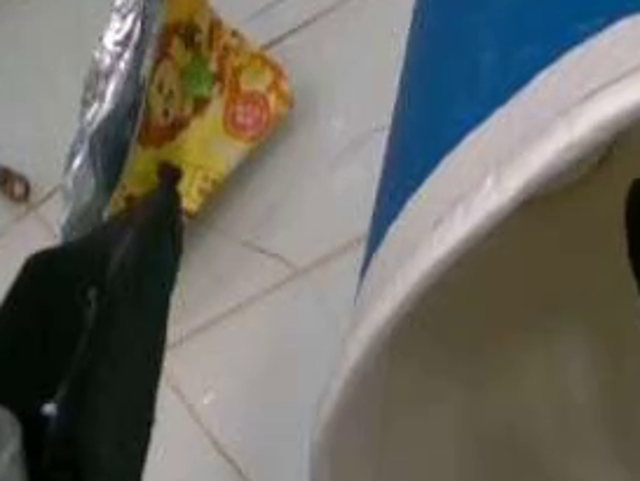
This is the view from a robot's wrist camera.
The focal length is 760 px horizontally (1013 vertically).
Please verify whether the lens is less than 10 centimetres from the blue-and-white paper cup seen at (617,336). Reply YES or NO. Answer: NO
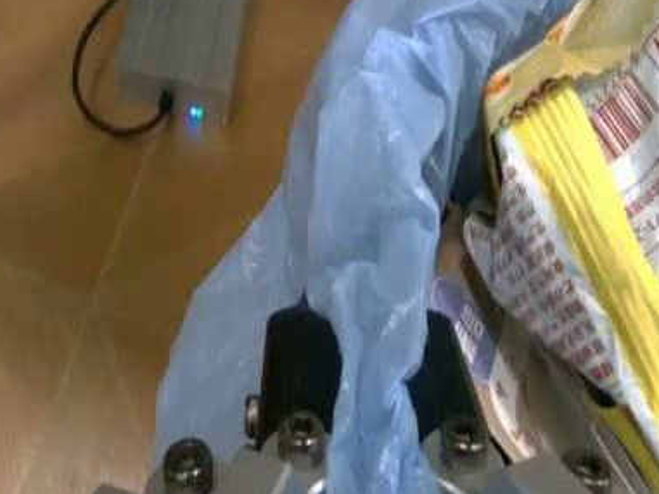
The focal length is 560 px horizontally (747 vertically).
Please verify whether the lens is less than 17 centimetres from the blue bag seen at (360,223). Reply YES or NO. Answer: YES
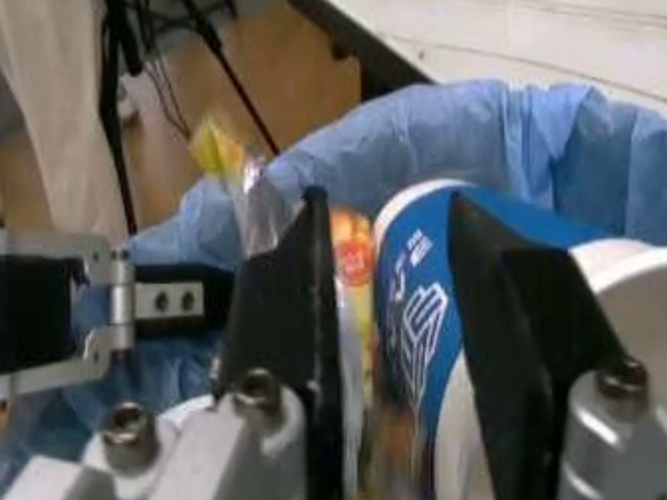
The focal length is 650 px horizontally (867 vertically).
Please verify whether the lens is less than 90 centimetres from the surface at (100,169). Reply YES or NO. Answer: NO
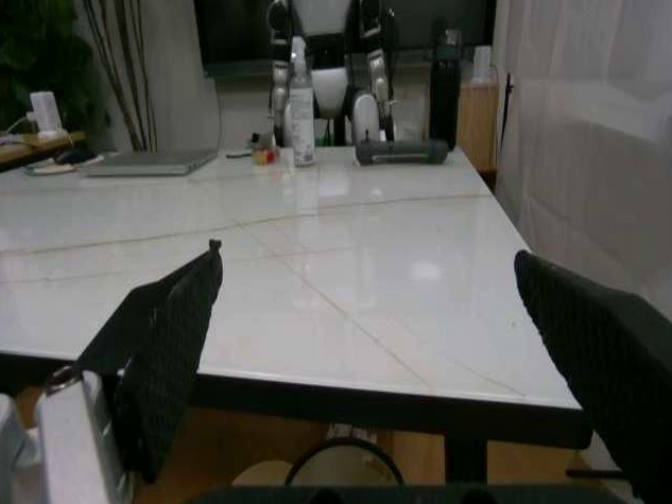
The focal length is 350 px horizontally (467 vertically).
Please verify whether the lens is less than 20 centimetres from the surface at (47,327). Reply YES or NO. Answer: NO
